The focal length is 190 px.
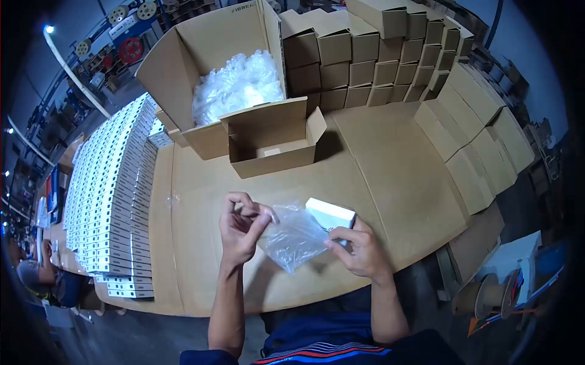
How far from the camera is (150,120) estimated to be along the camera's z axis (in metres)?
0.569

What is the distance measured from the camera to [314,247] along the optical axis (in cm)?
31.3

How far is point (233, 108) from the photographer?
506 millimetres

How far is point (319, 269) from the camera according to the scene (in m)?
0.424

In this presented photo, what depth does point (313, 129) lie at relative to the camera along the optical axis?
1.501ft

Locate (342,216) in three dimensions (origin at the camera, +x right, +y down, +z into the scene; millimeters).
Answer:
(87, 54, 291)

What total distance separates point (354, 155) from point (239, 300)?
49.3 cm

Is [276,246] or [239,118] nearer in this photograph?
[276,246]

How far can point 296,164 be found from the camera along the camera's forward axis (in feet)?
1.672

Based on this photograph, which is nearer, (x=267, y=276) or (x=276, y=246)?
(x=276, y=246)

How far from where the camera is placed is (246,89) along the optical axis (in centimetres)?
50.1

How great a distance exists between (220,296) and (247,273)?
0.132 metres

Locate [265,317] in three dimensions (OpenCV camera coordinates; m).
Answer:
(-0.066, 0.396, 0.448)

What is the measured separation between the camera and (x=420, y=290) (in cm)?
94.9

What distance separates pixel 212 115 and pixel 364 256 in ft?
1.797

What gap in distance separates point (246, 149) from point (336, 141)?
0.279m

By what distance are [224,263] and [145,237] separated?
409 millimetres

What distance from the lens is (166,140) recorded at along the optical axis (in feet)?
1.964

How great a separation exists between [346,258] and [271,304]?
9.77 inches

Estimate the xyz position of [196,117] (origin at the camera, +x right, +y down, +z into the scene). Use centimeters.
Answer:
(-28.7, -20.3, 51.3)
